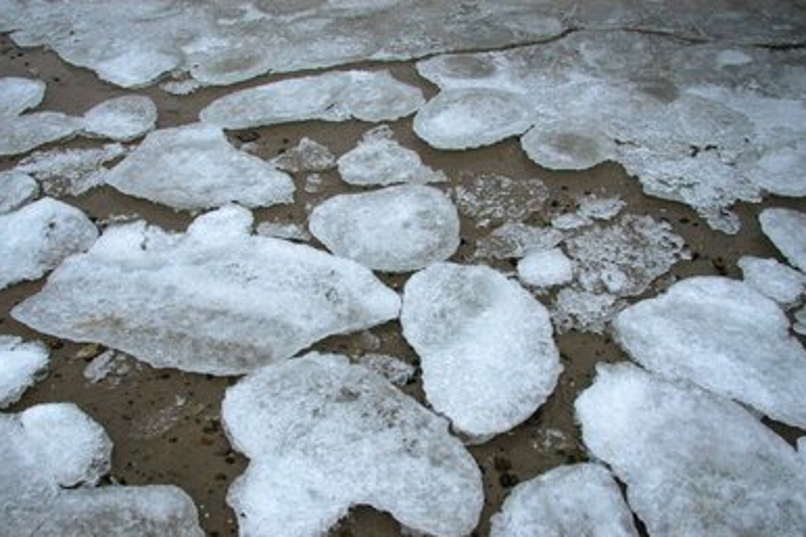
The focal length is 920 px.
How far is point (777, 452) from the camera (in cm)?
221.6
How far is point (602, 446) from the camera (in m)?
2.259
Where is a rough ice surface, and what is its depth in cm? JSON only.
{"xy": [205, 295], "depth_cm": 266.8}
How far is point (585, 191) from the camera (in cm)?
301.7
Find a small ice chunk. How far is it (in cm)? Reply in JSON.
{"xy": [333, 444], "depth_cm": 225.7}
